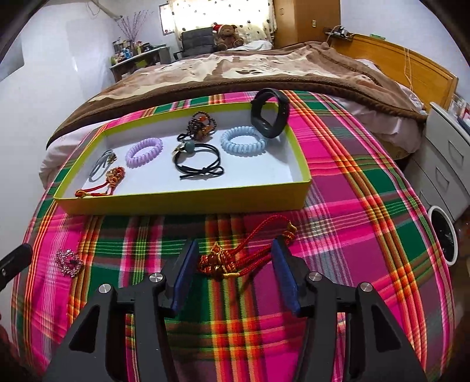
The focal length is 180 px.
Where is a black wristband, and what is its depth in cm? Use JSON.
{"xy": [214, 169], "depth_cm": 17.6}
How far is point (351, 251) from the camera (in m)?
0.113
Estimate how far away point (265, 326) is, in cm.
8.9
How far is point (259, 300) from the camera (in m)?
0.101
